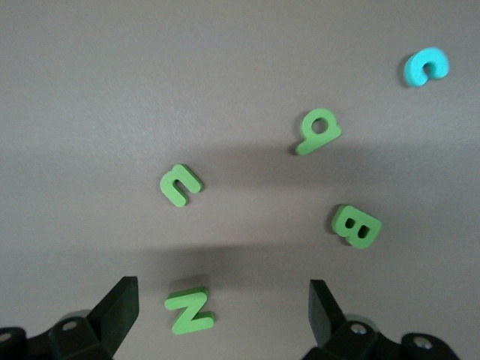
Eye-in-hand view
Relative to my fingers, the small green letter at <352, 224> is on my right.
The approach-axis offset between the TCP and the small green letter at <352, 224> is 4.8 cm.
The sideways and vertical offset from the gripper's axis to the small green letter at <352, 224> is 9.0 cm right and 2.8 cm up.
